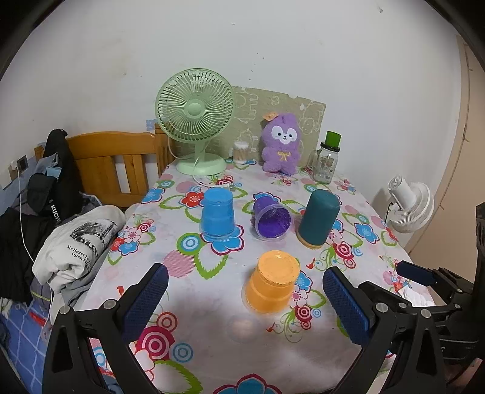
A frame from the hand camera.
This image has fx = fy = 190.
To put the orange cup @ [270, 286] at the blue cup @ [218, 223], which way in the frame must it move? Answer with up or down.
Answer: up
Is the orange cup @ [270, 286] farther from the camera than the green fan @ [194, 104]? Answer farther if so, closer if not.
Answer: closer
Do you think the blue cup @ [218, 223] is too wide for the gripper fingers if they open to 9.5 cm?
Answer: nope
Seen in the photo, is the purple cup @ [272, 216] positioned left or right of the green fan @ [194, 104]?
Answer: right
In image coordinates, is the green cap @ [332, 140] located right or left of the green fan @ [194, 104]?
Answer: right
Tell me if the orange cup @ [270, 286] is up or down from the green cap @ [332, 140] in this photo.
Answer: down
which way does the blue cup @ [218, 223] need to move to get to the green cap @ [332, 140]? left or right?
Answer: right
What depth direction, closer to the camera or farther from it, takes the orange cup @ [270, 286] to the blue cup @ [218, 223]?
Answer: farther
